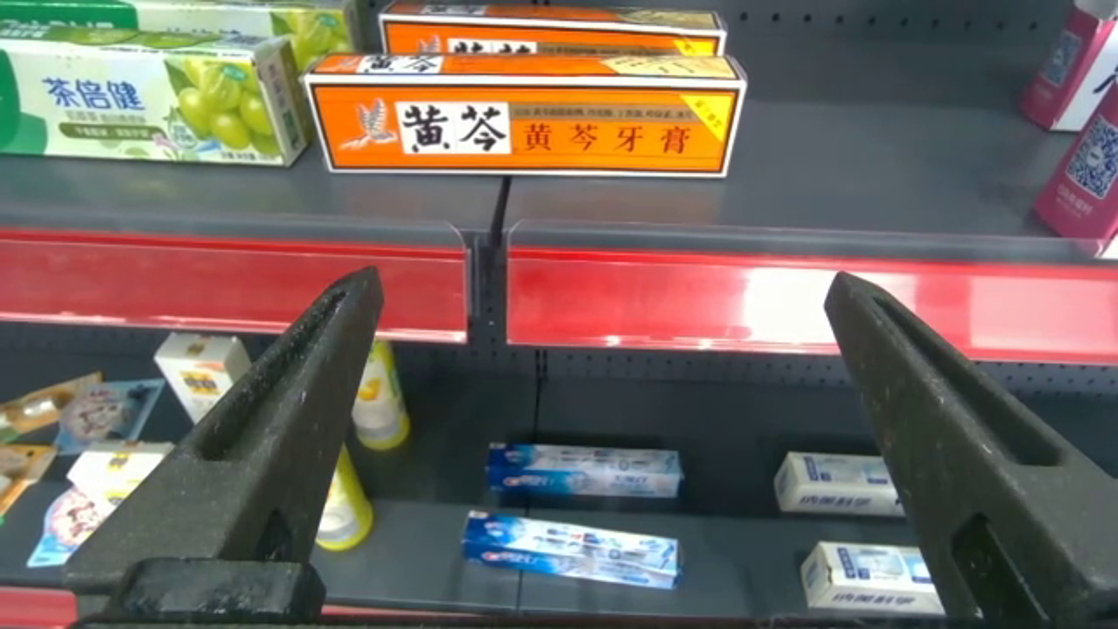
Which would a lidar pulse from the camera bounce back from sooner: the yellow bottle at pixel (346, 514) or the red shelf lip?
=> the red shelf lip
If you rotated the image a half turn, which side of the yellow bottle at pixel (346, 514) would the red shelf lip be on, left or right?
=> left
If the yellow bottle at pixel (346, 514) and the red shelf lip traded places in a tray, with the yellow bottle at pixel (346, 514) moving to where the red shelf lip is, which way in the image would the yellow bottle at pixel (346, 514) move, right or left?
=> right
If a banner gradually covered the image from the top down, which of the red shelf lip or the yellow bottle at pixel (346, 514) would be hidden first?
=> the red shelf lip
